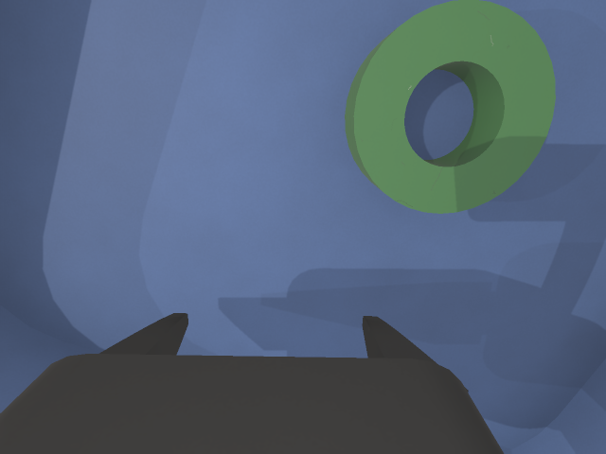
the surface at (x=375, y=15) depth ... 114 millimeters
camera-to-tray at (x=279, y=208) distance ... 134 millimeters
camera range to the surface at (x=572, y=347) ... 160 millimeters
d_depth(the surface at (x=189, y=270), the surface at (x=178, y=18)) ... 29 millimeters
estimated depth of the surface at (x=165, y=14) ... 112 millimeters
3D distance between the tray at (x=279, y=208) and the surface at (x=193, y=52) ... 63 millimeters
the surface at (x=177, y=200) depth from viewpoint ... 132 millimeters
